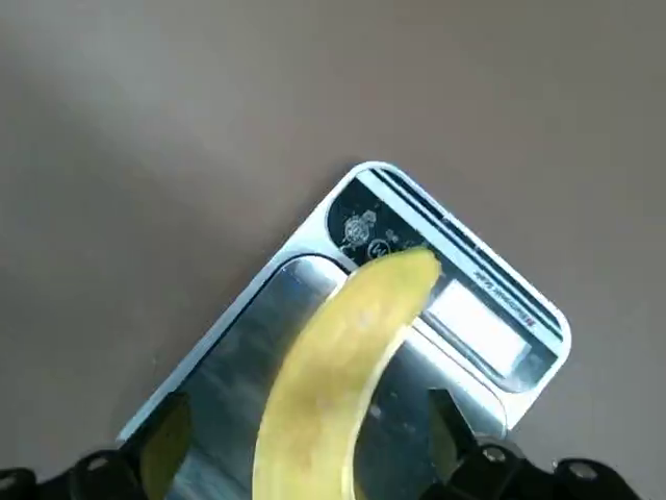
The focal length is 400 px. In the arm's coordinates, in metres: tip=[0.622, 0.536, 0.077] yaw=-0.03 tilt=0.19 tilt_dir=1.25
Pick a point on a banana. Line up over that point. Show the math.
Banana: pixel (334, 365)
Where the gripper would land: (312, 393)
Offset right in the picture ≈ 0.009 m
Offset up in the picture ≈ 0.010 m
Picture right, in the arm's axes = (cos(yaw), sin(yaw)) = (cos(-0.03), sin(-0.03)) = (1.000, -0.030)
Picture up, in the arm's axes = (-sin(yaw), cos(yaw)) = (0.030, 1.000)
Move = offset right * picture right + offset up * picture up = 0.009 * (1.000, -0.030) + 0.010 * (0.030, 1.000) = (0.009, 0.010) m
New position = tip + move = (0.622, 0.536) + (0.009, 0.010) = (0.631, 0.546) m
Length of the move = sqrt(0.009^2 + 0.010^2) = 0.013 m
Lined up to begin with (within 0.02 m)? 0.013 < 0.02, so yes
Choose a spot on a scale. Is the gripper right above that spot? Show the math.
Scale: pixel (489, 341)
Where the gripper would land: (312, 393)
Offset right in the picture ≈ 0.088 m
Offset up in the picture ≈ 0.012 m
Picture right, in the arm's axes = (cos(yaw), sin(yaw)) = (cos(-0.03), sin(-0.03)) = (1.000, -0.030)
Picture up, in the arm's axes = (-sin(yaw), cos(yaw)) = (0.030, 1.000)
Move = offset right * picture right + offset up * picture up = 0.088 * (1.000, -0.030) + 0.012 * (0.030, 1.000) = (0.088, 0.009) m
New position = tip + move = (0.622, 0.536) + (0.088, 0.009) = (0.710, 0.545) m
Length of the move = sqrt(0.088^2 + 0.009^2) = 0.088 m
Lined up (within 0.02 m)? 0.088 >= 0.02, so no
